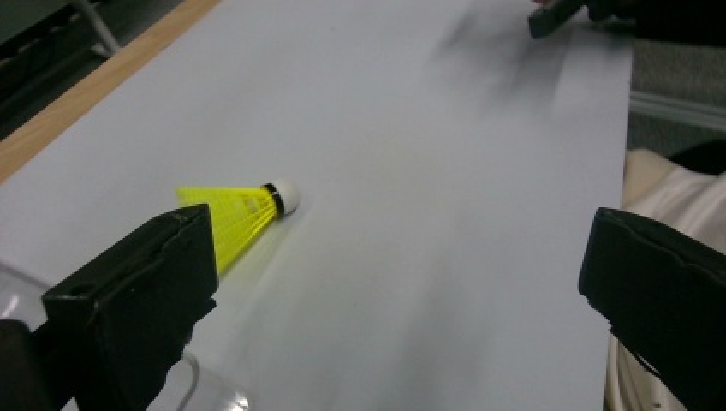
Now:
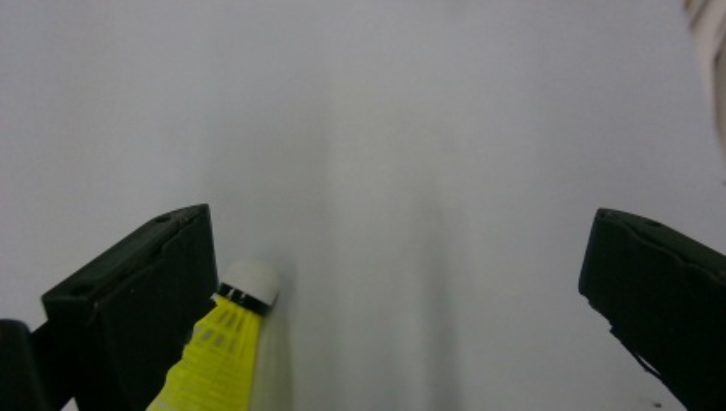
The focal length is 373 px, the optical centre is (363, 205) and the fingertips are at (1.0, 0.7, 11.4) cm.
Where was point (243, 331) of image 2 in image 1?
[265, 214]
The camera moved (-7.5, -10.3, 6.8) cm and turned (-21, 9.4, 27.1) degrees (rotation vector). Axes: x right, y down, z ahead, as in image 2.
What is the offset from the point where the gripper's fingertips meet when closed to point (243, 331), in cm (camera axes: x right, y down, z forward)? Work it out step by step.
In image 1: (265, 214)
Lens distortion: small
Without the rotation = (265, 214) rotated by (21, -9.4, -27.1) degrees = (176, 139)
Disparity in y = 139 - 331 = -192 px
Pixels from centre = 139 - 205 = -66 px
Depth = (focal length · move down - pixels from centre · move ahead) / disparity = (373 · (-10.3) - (-66) · 6.8) / (-192) = (-3841.9 - (-448.8)) / (-192) = -3393.1 / (-192) = 17.7 cm
Right of the camera = (x - centre x) · depth / focal length = (243 - 363) · 17.7 / 373 = -5.7 cm
Down from the camera = (y - centre y) · depth / focal length = (331 - 205) · 17.7 / 373 = 6.0 cm
From the fingertips = (right, down, depth) - fingertips = (-5.7, 6.0, 17.7) - (1.0, 0.7, 11.4) = (-6.7, 5.3, 6.3) cm
Between the fingers? no
